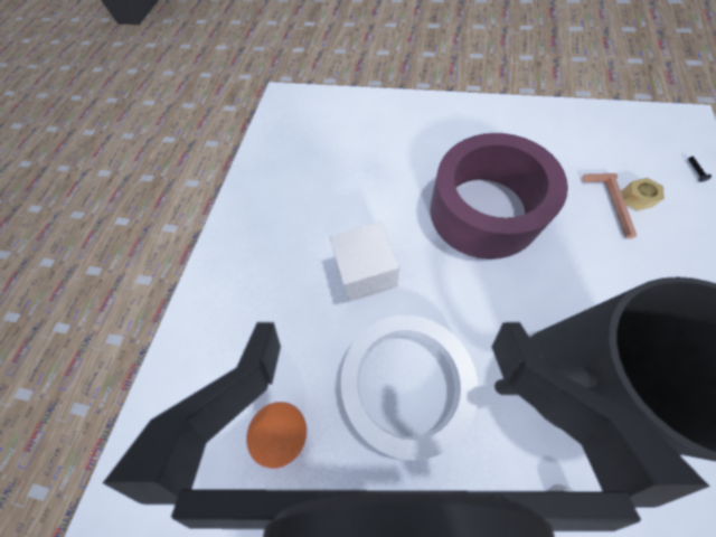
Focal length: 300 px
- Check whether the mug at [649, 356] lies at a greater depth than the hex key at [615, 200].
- no
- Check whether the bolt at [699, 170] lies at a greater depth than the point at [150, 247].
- no
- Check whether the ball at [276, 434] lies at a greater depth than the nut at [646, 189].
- no
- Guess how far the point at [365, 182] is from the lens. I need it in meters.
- I'd say 0.329 meters.
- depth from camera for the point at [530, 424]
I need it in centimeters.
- I'd say 22.7 centimeters.
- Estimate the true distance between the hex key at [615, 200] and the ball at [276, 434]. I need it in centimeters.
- 35.4 centimeters or so.
